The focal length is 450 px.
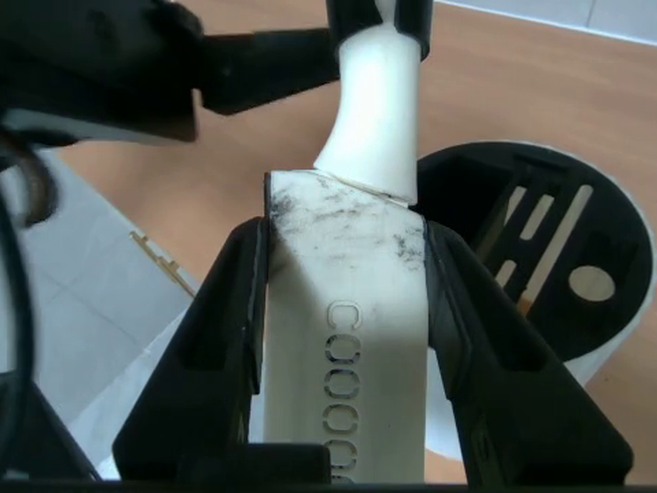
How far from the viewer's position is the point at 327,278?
0.122 m

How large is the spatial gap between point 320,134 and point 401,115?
507mm

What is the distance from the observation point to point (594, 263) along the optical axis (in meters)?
0.223

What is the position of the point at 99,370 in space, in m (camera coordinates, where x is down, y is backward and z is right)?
(0.349, -1.231, -0.645)

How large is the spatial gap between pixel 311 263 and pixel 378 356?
31mm

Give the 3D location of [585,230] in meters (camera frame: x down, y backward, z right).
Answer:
(-0.008, -0.234, 0.132)

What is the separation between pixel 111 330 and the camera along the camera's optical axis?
120.1 centimetres

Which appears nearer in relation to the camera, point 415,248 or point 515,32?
point 415,248

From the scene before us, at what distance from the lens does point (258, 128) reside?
2.191ft

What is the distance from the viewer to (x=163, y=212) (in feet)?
1.966

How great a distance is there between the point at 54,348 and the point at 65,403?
20.5 cm

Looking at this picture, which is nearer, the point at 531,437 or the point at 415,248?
the point at 531,437

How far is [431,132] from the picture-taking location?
584 millimetres

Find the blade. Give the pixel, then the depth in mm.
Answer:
(345, 274), 122 mm

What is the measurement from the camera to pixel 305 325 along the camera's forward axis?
0.398 ft

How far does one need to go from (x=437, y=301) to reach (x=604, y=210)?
0.572 ft

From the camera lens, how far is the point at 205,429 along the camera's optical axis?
0.220ft

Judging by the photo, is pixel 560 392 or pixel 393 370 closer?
pixel 560 392
